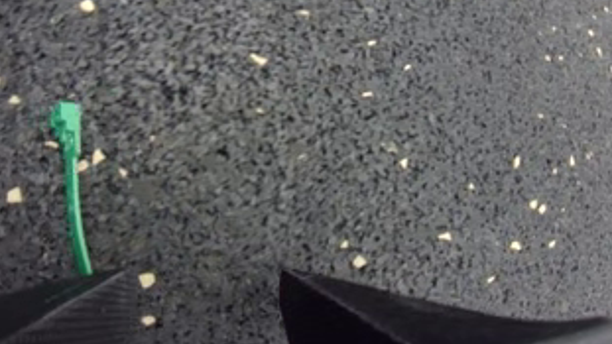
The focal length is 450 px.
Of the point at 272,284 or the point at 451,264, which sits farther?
the point at 451,264

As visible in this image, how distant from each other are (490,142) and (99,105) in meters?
0.138

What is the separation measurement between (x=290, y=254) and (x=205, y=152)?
38 millimetres

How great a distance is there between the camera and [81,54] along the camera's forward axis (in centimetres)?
11.2

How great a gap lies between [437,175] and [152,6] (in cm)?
10.8

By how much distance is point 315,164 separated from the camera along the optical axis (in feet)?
0.437

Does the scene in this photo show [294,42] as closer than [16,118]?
No

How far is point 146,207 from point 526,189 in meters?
0.144

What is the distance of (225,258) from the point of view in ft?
0.391

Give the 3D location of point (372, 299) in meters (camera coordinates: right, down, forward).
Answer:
(0.014, 0.025, 0.086)

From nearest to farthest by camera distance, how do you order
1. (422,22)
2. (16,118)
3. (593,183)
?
1. (16,118)
2. (422,22)
3. (593,183)

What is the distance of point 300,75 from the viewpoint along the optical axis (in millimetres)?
136

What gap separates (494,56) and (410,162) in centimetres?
6.8

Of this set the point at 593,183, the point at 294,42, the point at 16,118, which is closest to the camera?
the point at 16,118

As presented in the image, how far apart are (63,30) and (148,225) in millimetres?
62

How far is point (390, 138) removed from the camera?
145 millimetres

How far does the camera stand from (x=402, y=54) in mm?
152

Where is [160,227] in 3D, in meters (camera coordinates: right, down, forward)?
(-0.038, 0.015, 0.114)

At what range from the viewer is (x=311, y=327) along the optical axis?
3.77 inches

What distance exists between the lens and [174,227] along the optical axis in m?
0.115

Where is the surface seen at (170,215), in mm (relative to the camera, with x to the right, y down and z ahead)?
(-36, 12, 115)

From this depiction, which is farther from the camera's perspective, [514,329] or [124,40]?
[124,40]

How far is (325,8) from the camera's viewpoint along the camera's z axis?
14.3 cm
